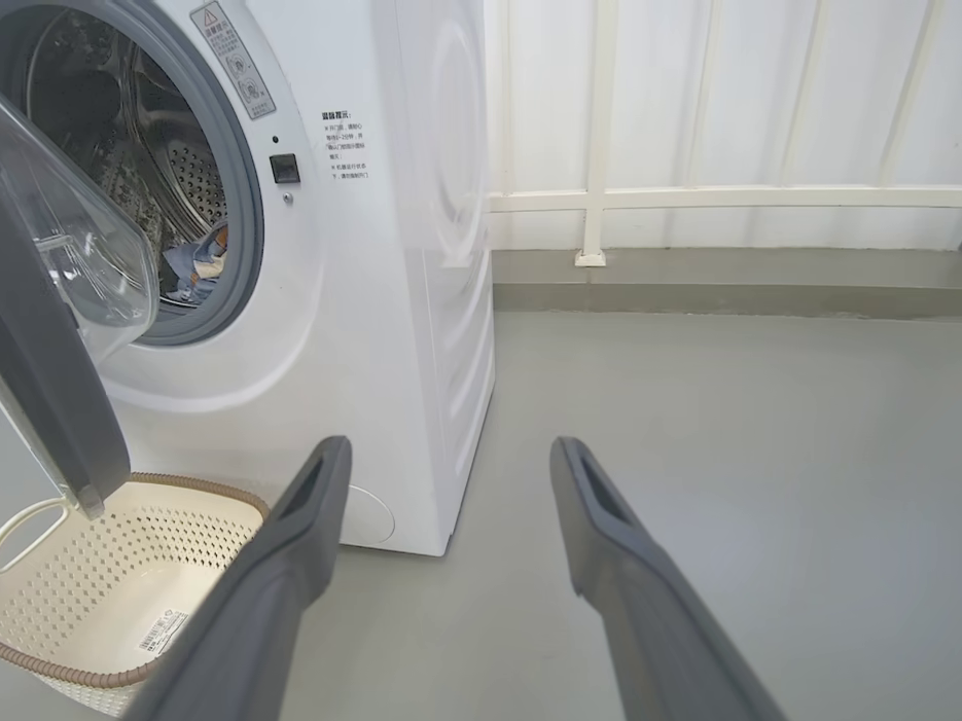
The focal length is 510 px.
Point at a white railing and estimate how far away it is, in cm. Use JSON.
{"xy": [703, 196], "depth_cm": 102.0}
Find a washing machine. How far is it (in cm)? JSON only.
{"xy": [393, 308], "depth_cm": 41.1}
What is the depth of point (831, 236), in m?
1.10
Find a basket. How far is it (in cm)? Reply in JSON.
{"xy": [116, 555], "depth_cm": 59.7}
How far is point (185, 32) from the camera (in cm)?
35.4
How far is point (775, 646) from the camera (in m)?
0.46
